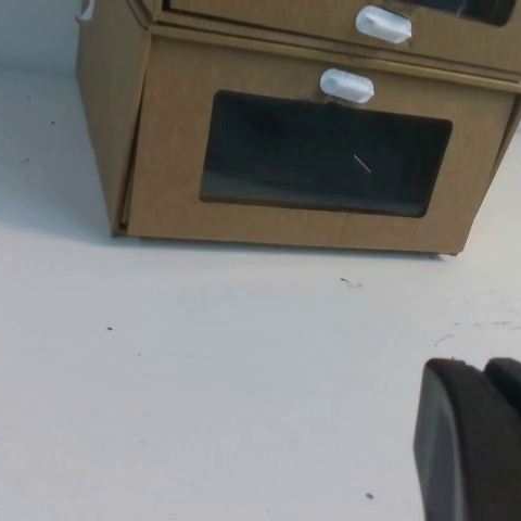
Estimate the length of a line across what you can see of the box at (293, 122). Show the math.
Actual size: about 12.8 cm
Edges: (269, 242), (308, 49)
Size in the image = sqrt((308 - 269)^2 + (242 - 49)^2) = 197 px
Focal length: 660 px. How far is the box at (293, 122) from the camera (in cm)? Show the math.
Depth = focal length * actual size / size in the image = 660 * 12.8 / 197 = 42.9 cm
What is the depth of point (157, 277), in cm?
38.9
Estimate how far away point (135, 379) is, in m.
0.313
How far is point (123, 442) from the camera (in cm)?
28.1
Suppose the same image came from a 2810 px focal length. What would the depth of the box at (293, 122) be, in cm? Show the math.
Depth = focal length * actual size / size in the image = 2810 * 12.8 / 197 = 182.6 cm
